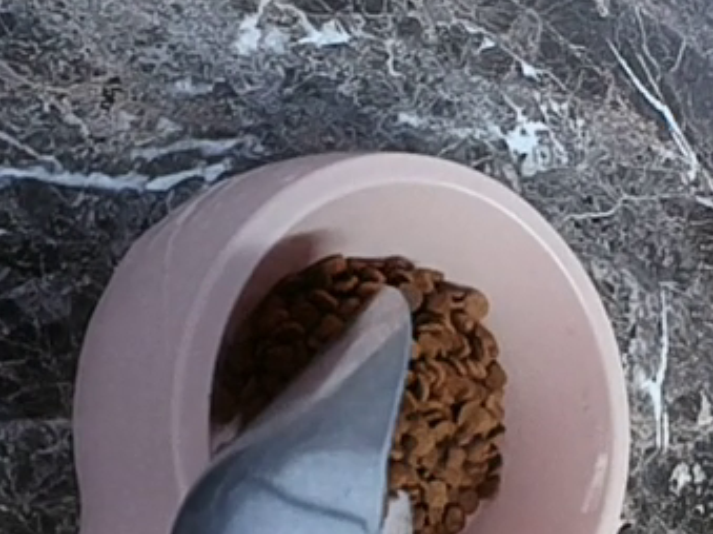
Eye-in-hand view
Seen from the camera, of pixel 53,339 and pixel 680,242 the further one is pixel 680,242.
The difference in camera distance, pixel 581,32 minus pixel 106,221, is 12.7 cm.
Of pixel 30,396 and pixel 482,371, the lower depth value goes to pixel 30,396.
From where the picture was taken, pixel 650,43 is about 34.8 cm away.
